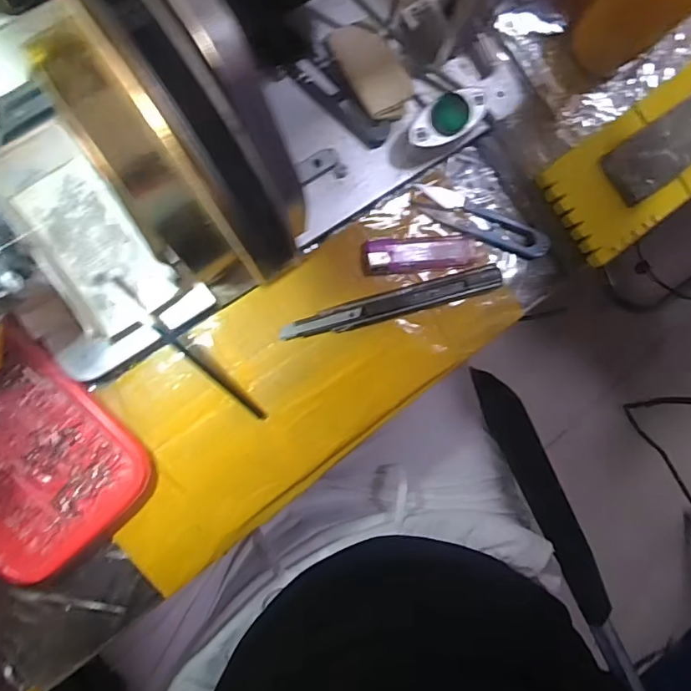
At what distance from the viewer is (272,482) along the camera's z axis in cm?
34.8

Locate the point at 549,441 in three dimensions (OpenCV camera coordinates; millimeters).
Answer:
(553, 260, 1345)

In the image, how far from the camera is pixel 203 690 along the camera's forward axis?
442 mm

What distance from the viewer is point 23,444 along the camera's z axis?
33.2 cm

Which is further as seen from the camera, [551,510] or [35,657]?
[551,510]

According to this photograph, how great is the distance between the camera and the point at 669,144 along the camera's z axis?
363 mm

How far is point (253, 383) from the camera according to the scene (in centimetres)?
34.1

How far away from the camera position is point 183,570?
340 millimetres

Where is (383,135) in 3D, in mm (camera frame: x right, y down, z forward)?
(25, -138, 334)

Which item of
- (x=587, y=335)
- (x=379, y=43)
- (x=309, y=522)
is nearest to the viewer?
(x=379, y=43)

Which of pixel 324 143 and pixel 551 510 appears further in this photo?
pixel 551 510

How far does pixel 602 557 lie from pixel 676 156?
1.24 m

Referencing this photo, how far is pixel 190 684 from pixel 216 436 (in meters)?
0.27

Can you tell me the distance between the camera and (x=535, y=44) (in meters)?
0.37

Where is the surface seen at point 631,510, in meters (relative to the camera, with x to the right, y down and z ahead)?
(0.744, 0.430, 1.281)

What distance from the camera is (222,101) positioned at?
14.7 centimetres

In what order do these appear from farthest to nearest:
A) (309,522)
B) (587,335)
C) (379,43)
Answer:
(587,335) → (309,522) → (379,43)

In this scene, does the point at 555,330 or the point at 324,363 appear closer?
the point at 324,363

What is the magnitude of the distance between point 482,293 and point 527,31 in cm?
20.0

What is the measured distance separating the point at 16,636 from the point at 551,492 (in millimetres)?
483

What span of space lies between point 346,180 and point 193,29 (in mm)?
201

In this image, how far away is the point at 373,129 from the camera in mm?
333

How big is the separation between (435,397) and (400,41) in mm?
317
